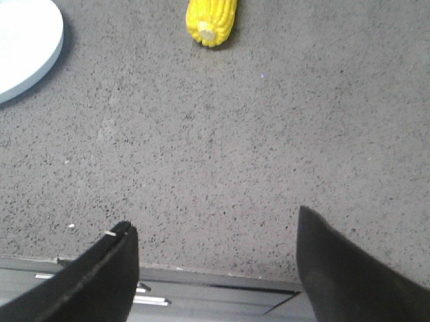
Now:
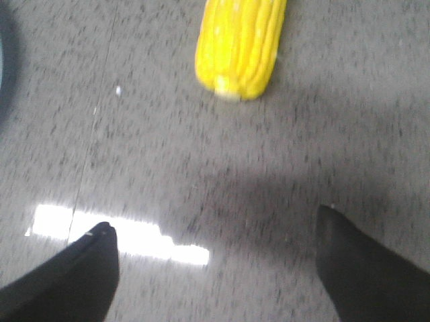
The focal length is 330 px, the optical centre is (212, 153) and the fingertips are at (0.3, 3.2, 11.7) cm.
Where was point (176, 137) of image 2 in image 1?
[175, 71]
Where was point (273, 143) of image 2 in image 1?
[240, 70]
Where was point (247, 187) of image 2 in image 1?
[225, 93]
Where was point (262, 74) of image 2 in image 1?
[225, 19]
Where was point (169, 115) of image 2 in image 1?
[170, 61]
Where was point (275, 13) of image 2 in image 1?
out of view
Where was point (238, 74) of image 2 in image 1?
[211, 15]
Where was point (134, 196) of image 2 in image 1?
[147, 103]
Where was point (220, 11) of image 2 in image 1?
out of view
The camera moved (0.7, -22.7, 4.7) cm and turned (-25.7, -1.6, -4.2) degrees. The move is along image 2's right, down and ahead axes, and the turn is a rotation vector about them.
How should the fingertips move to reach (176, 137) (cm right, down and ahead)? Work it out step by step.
Same point in image 1: (175, 71)
Lens distortion: small
Corrected for the turn = (175, 71) rotated by (25.7, 1.6, 4.2) degrees = (190, -123)
Disparity in y = -123 - 137 = -260 px
Pixels from centre = -123 - 153 = -276 px
Depth = (focal length * move down - pixels from centre * move ahead) / disparity = (330 * (-22.7) - (-276) * 4.7) / (-260) = (-7491 - (-1297.2)) / (-260) = -6193.8 / (-260) = 23.8 cm
Right of the camera = (x - centre x) * depth / focal length = (176 - 212) * 23.8 / 330 = -2.6 cm
Down from the camera = (y - centre y) * depth / focal length = (137 - 153) * 23.8 / 330 = -1.2 cm
Offset = (right, down, depth) - fingertips = (-2.6, -1.2, 23.8) - (0.3, 3.2, 11.7) = (-2.9, -4.4, 12.1) cm
Is that point where the fingertips would close? no
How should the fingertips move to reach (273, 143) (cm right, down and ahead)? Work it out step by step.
Same point in image 1: (240, 70)
Lens distortion: small
Corrected for the turn = (240, 70) rotated by (25.7, 1.6, 4.2) degrees = (272, -119)
Disparity in y = -119 - 143 = -262 px
Pixels from centre = -119 - 153 = -272 px
Depth = (focal length * move down - pixels from centre * move ahead) / disparity = (330 * (-22.7) - (-272) * 4.7) / (-262) = (-7491 - (-1278.4)) / (-262) = -6212.6 / (-262) = 23.7 cm
Right of the camera = (x - centre x) * depth / focal length = (273 - 212) * 23.7 / 330 = 4.4 cm
Down from the camera = (y - centre y) * depth / focal length = (143 - 153) * 23.7 / 330 = -0.7 cm
Offset = (right, down, depth) - fingertips = (4.4, -0.7, 23.7) - (0.3, 3.2, 11.7) = (4.1, -3.9, 12.0) cm
Is that point where the fingertips would close? no
